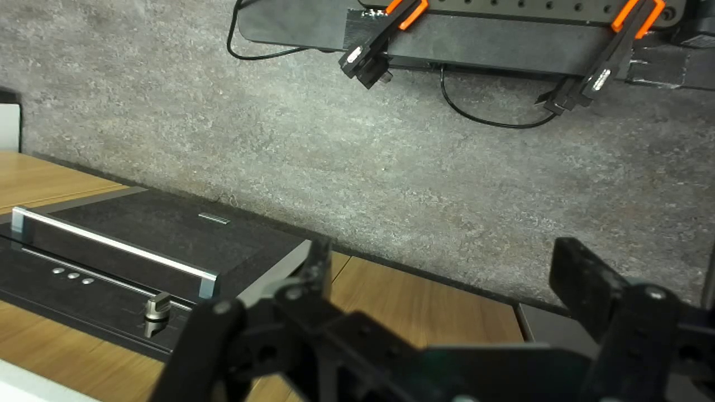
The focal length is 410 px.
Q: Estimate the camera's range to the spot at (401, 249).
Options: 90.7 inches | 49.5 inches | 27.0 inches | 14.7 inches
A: 49.5 inches
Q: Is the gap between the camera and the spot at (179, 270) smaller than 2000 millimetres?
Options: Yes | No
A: Yes
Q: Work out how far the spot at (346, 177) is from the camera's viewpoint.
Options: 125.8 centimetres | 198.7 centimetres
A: 125.8 centimetres
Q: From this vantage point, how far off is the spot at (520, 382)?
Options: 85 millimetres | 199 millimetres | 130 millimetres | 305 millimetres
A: 85 millimetres
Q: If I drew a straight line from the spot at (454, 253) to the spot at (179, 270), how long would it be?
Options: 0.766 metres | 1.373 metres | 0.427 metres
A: 0.766 metres
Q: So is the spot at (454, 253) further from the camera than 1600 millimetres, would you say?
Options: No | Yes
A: No
